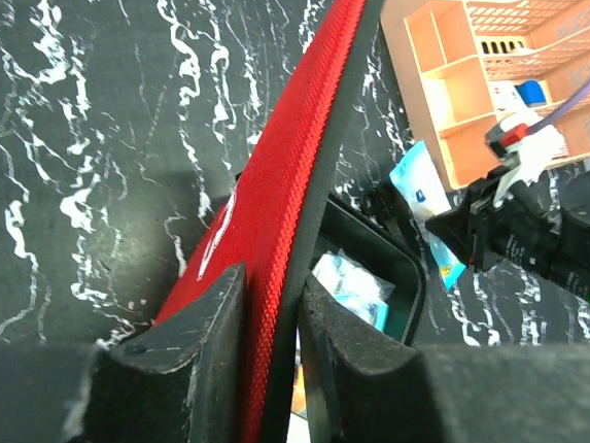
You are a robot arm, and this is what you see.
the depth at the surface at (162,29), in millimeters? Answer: 446 mm
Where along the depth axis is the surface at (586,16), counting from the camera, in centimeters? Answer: 64.9 cm
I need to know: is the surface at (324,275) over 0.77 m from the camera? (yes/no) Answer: No
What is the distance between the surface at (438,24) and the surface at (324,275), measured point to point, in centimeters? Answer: 39.3 cm
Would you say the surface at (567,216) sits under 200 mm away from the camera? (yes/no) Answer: No
